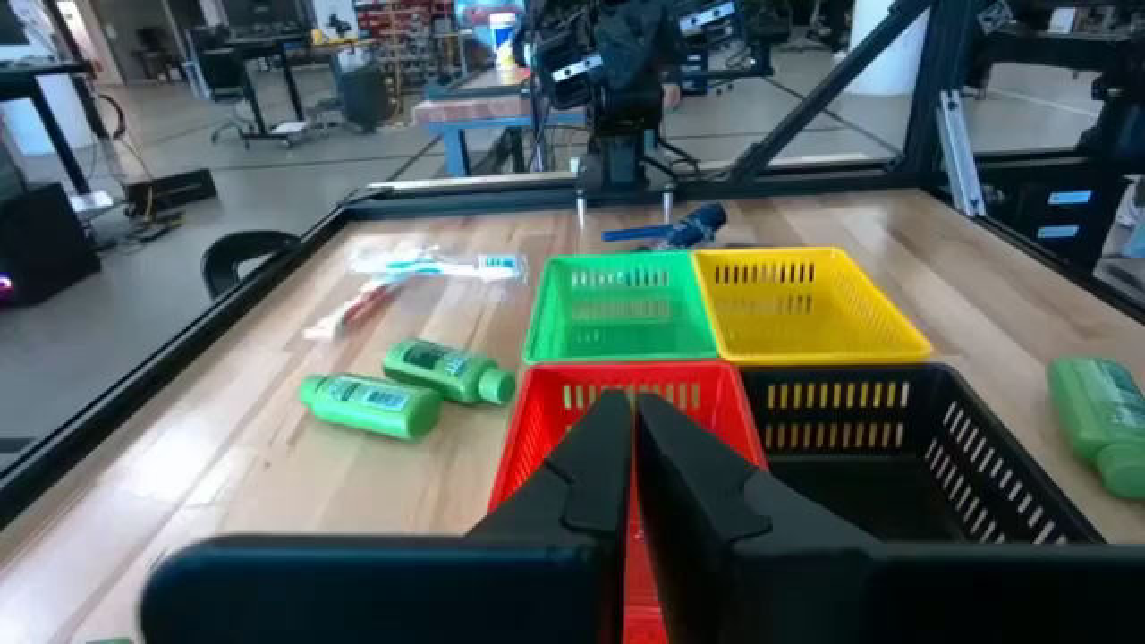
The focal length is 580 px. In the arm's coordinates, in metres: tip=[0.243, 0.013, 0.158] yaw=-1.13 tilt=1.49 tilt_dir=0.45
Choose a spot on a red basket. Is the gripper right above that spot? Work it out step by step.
Red basket: pixel (698, 385)
Where the gripper would land: below the image
Gap right in the image ~ 0.048 m
Gap up in the image ~ 0.180 m
Image right, in the arm's axes = (cos(yaw), sin(yaw)) = (cos(-1.13), sin(-1.13)) = (0.427, -0.904)
Image up, in the arm's axes = (-sin(yaw), cos(yaw)) = (0.904, 0.427)
Move = gap right * image right + gap up * image up = 0.048 * (0.427, -0.904) + 0.180 * (0.904, 0.427) = (0.183, 0.033) m
Goal = tip + move = (0.243, 0.013) + (0.183, 0.033) = (0.426, 0.046) m
Distance to move = sqrt(0.183**2 + 0.033**2) = 0.186 m
Lined up (within 0.02 m)? 0.186 >= 0.02, so no
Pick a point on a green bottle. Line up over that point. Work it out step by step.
Green bottle: pixel (448, 369)
Where the gripper would land: below the image
Gap right in the image ~ -0.107 m
Gap up in the image ~ 0.252 m
Image right, in the arm's axes = (cos(yaw), sin(yaw)) = (cos(-1.13), sin(-1.13)) = (0.427, -0.904)
Image up, in the arm's axes = (-sin(yaw), cos(yaw)) = (0.904, 0.427)
Move = gap right * image right + gap up * image up = -0.107 * (0.427, -0.904) + 0.252 * (0.904, 0.427) = (0.182, 0.204) m
Goal = tip + move = (0.243, 0.013) + (0.182, 0.204) = (0.425, 0.217) m
Distance to move = sqrt(0.182**2 + 0.204**2) = 0.273 m
Lined up before moving (within 0.02 m)? 0.273 >= 0.02, so no
